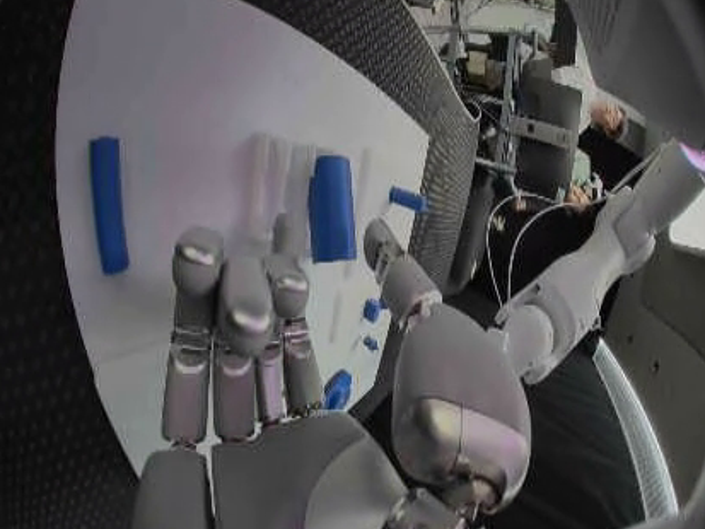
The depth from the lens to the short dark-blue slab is 15.0cm.
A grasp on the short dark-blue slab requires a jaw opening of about 2.9cm.
